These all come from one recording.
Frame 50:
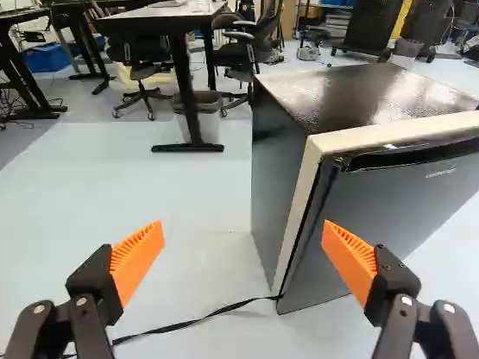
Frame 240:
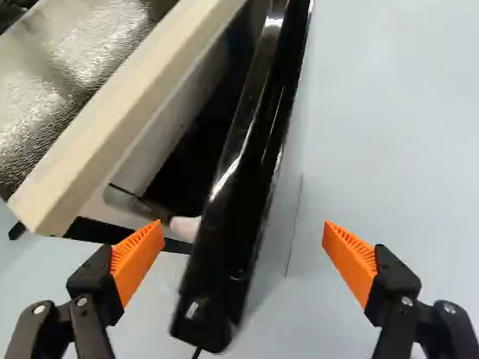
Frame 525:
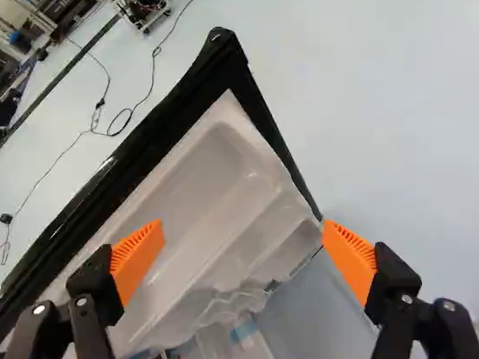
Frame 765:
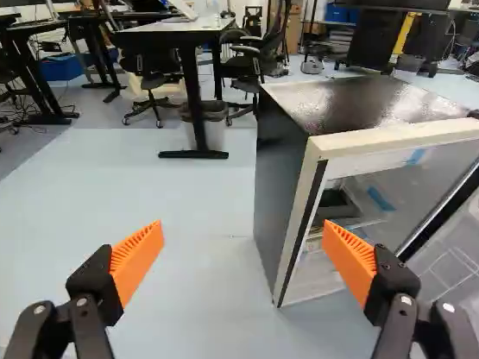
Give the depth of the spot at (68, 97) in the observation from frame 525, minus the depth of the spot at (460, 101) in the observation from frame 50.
250.6 cm.

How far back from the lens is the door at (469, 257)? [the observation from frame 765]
Around 48.0 cm.

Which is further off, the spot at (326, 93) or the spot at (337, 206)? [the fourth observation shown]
The spot at (337, 206).

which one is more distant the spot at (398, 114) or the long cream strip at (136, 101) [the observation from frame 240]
The spot at (398, 114).

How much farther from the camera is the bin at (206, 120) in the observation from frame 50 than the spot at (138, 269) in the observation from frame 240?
135.5 cm.

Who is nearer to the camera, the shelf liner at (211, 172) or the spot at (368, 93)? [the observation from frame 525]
The shelf liner at (211, 172).

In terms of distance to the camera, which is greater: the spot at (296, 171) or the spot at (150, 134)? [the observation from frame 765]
The spot at (150, 134).

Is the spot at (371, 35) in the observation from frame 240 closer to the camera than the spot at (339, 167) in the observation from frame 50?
No.

